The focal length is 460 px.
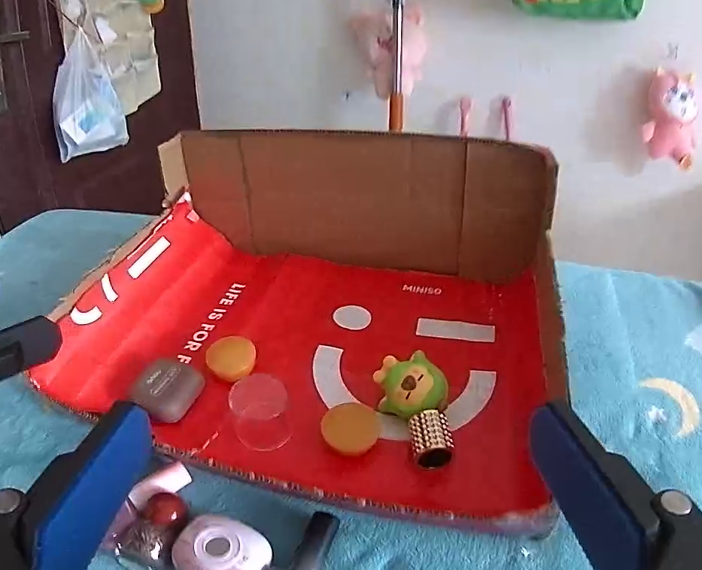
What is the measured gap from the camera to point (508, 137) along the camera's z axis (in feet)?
3.754

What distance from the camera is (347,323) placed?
0.385 m

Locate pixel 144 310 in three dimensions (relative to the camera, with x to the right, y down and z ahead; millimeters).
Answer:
(-180, 23, 375)

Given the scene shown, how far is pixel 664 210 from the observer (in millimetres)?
1082

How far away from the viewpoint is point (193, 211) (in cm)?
46.9

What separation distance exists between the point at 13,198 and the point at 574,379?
1.099 m

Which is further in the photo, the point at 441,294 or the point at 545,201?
the point at 441,294

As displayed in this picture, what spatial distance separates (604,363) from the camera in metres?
0.336

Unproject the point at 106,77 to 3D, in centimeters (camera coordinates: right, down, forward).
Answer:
(-56.3, -47.6, 87.8)

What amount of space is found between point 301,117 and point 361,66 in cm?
25.4

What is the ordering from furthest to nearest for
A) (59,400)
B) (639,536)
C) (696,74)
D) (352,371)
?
(696,74) > (352,371) > (59,400) > (639,536)

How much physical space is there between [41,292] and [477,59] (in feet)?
3.594

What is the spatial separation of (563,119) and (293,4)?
810mm

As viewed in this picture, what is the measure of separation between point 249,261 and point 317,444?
0.240 meters

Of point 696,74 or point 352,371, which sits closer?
point 352,371

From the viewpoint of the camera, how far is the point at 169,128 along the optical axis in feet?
4.275

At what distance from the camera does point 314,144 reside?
0.397 meters

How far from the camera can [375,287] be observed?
0.428m

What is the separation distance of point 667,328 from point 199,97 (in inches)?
57.96

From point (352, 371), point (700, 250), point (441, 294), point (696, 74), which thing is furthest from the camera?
point (700, 250)

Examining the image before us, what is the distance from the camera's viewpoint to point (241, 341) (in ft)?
1.106

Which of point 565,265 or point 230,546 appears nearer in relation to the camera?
point 230,546

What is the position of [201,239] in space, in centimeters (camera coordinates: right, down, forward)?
(-15.5, -4.7, 45.8)
